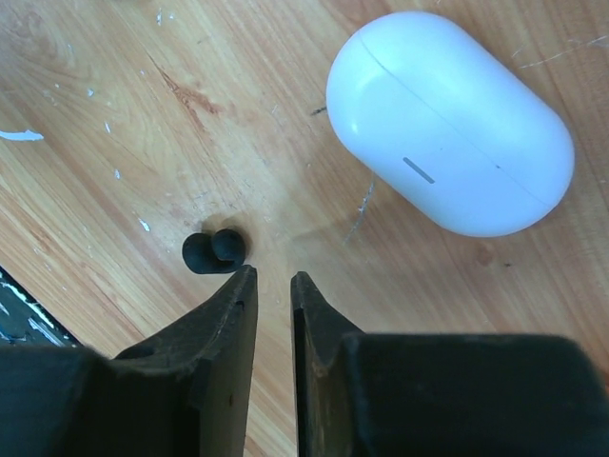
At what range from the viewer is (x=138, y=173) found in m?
0.168

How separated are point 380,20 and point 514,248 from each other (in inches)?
3.26

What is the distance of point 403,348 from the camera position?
34 millimetres

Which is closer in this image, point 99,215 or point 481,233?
point 481,233

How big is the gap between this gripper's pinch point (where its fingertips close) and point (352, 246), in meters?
0.032

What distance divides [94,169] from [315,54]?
0.372 ft

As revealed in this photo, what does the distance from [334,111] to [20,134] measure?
15.4 cm

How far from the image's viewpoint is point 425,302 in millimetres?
157

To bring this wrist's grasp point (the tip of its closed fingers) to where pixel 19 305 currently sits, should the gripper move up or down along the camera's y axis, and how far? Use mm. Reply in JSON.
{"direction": "down", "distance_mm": 36}

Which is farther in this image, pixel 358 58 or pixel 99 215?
pixel 99 215

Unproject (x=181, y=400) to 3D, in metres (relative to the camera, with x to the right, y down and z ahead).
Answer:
(-0.015, 0.021, 0.050)

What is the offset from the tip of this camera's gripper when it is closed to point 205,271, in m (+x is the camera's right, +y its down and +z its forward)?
(-0.031, 0.001, 0.025)

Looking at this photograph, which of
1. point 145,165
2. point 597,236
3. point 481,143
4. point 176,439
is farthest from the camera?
point 145,165

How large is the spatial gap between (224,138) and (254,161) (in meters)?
0.014

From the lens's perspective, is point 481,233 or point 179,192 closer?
point 481,233

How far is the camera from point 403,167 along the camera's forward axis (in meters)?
0.104

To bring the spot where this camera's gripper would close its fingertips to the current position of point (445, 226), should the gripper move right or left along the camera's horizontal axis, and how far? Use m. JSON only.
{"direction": "right", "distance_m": 0.050}

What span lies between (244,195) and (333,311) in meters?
0.072

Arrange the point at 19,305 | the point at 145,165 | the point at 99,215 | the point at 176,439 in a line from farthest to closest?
the point at 19,305, the point at 99,215, the point at 145,165, the point at 176,439

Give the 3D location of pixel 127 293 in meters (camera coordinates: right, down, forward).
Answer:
(-0.098, 0.036, 0.221)

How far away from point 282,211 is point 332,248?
0.93 inches

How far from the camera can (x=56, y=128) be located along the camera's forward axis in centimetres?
16.8

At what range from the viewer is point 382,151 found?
105 millimetres

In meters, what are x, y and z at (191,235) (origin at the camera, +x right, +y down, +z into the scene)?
(-0.048, 0.003, 0.173)

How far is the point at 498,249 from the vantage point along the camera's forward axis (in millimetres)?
135

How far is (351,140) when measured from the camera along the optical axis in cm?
10.8

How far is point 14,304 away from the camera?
0.275 metres
